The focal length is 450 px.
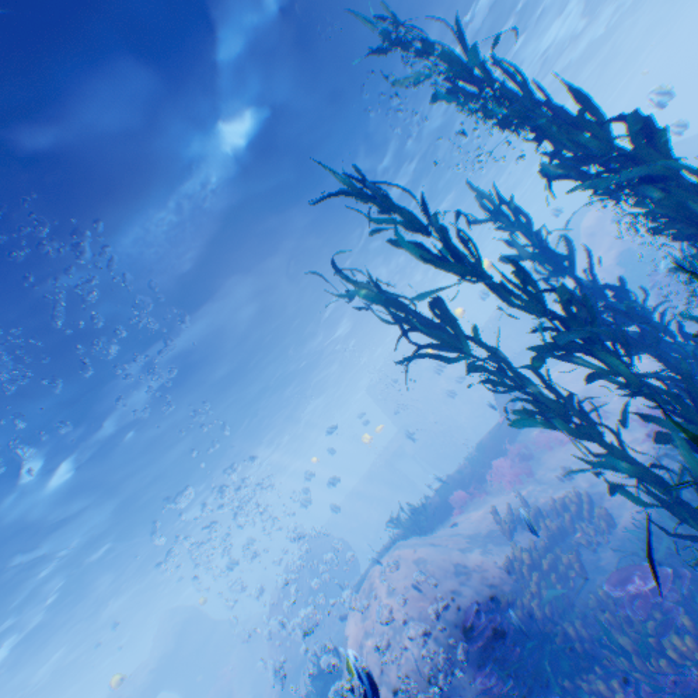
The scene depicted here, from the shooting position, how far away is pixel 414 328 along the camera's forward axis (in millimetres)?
5710

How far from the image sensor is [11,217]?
23.3 ft

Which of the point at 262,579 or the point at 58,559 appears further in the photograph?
the point at 262,579

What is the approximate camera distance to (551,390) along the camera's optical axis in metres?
5.17

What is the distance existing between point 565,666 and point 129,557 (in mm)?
24726

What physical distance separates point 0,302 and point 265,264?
26.8ft

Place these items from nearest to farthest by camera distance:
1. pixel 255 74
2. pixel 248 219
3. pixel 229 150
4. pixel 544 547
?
pixel 255 74 → pixel 229 150 → pixel 544 547 → pixel 248 219

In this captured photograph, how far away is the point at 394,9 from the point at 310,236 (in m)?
6.88

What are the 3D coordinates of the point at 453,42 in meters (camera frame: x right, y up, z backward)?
(3.34, 9.96, -15.32)

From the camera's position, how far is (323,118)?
12.2 meters

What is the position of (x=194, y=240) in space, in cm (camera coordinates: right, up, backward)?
(-393, 271, -1119)

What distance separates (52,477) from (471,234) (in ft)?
128

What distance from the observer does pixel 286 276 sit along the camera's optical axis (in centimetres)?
1692

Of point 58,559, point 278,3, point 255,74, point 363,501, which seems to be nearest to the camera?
point 278,3

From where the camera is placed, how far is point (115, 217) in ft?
28.8

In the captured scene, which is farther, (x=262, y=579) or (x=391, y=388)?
(x=262, y=579)

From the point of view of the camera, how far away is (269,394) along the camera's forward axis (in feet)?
83.8

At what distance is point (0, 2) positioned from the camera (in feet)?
17.6

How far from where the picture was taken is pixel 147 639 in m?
57.1

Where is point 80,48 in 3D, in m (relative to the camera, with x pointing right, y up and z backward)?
(-3.87, 4.29, -6.40)

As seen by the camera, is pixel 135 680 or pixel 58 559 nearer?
pixel 58 559

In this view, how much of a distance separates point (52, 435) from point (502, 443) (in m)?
15.3

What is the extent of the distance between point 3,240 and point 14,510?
9.48 metres
